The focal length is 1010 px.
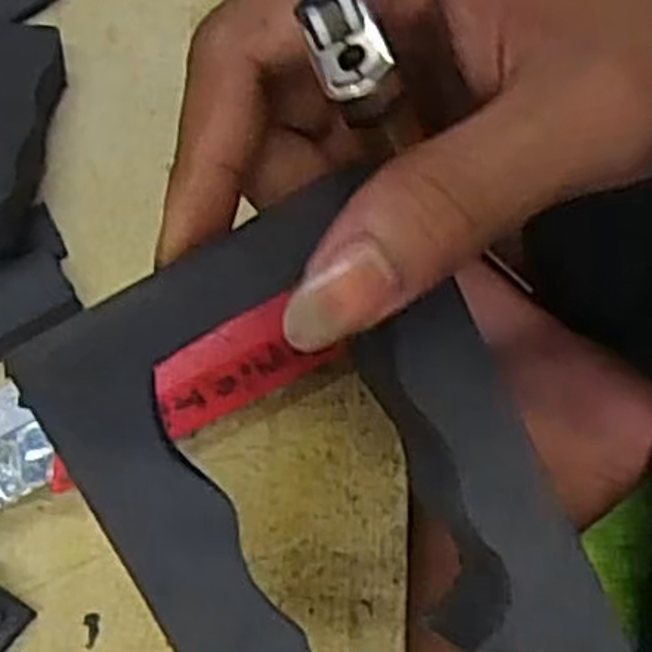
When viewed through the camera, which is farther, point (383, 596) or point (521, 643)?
point (383, 596)

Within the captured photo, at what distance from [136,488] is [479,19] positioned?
10.5 centimetres

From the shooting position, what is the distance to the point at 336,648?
29.5 centimetres

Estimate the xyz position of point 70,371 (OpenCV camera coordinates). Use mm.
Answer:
(-44, 8, 172)

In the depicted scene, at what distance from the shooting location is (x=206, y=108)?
0.620ft

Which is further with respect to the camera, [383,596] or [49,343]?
[383,596]

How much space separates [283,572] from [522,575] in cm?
11.4

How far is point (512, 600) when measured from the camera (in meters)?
0.20

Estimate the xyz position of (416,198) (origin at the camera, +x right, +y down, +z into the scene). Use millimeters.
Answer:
(15, -21, 173)

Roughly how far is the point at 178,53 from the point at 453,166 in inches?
8.34

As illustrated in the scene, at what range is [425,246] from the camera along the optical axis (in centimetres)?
17.5

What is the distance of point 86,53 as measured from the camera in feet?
1.19

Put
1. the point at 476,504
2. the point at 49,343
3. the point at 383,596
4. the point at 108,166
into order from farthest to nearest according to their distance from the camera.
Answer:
the point at 108,166 > the point at 383,596 > the point at 476,504 > the point at 49,343

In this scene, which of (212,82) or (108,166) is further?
(108,166)

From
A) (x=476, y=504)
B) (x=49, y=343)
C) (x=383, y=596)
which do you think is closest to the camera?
(x=49, y=343)

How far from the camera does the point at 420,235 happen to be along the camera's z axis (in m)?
0.17

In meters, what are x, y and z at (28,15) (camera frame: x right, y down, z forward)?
(-0.107, -0.112, 0.359)

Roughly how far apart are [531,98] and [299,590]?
0.576ft

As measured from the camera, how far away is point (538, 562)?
0.671 ft

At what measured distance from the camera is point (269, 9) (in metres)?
0.18

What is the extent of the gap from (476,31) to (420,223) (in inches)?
1.63

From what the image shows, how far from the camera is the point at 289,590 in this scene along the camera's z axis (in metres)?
0.30

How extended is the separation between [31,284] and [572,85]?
196mm
